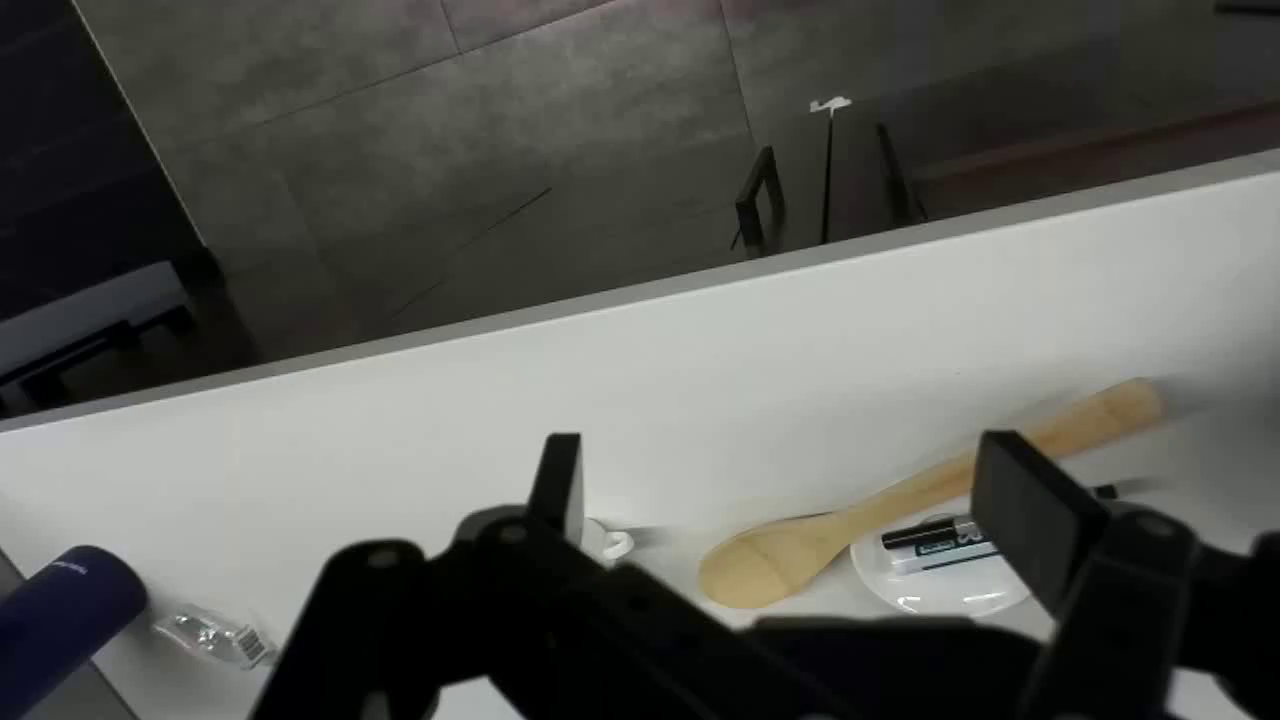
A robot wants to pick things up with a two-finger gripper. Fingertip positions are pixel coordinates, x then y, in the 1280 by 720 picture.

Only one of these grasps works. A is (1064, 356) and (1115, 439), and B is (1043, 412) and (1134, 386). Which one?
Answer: A

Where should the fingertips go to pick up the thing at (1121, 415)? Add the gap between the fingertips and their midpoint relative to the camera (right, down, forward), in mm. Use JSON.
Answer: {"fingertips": [[1056, 350], [1096, 455]], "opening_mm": 73, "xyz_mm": [246, 23, 418]}

